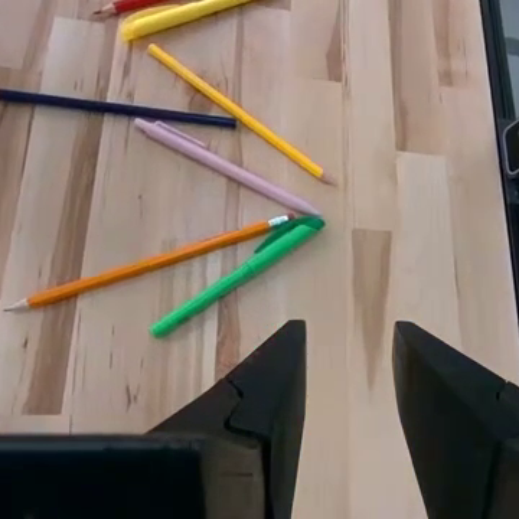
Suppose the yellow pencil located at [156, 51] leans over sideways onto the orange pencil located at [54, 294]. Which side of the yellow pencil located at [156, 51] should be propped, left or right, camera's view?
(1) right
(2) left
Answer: 2
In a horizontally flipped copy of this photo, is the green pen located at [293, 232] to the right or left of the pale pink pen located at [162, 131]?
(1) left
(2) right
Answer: 1
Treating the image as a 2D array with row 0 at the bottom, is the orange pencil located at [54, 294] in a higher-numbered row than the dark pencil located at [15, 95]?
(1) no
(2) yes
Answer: 1
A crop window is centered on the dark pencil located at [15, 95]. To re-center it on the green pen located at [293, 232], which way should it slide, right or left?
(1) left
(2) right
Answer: 2
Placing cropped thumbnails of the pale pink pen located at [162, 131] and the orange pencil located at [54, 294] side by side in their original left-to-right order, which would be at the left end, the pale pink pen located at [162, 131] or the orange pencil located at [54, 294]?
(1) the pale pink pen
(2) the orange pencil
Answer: 2
